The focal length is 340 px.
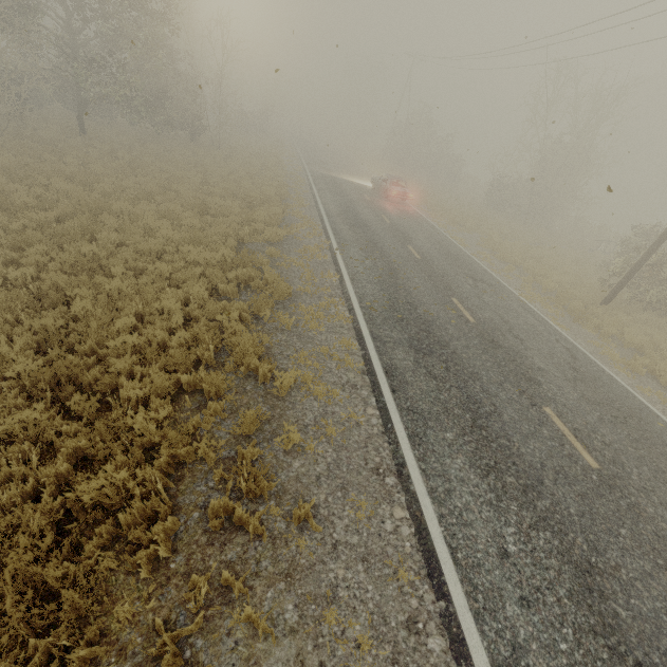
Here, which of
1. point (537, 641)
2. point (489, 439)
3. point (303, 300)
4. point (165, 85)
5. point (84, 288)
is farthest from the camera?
point (165, 85)

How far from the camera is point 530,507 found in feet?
17.4

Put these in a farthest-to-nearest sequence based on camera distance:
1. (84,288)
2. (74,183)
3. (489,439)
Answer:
(74,183), (84,288), (489,439)

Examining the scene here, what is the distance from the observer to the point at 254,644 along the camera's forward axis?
3.51m

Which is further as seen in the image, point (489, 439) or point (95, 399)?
point (489, 439)

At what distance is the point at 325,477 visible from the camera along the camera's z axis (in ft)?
17.3

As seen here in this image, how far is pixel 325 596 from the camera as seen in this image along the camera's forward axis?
398 centimetres

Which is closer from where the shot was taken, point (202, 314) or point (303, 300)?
point (202, 314)

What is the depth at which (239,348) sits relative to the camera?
21.8 ft

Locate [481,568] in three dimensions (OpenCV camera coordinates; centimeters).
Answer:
(194, 308, 445)

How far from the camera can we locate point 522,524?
5047mm

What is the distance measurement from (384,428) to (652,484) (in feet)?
16.5

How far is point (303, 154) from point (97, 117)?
1799cm

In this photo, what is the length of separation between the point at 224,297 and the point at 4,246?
5.63 meters

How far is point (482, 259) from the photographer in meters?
17.0

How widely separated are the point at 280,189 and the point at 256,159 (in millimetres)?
11996

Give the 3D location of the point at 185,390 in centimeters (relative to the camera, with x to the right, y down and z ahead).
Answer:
(-276, 106, 628)

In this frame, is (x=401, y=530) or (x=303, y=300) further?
(x=303, y=300)

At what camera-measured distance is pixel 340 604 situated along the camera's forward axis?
396 centimetres

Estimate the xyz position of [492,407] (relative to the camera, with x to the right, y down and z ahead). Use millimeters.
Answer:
(3331, 1554, 7133)

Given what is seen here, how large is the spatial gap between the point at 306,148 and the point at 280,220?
30.8 metres

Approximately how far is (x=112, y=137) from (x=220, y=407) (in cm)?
2449

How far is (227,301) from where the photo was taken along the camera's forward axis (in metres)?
9.01
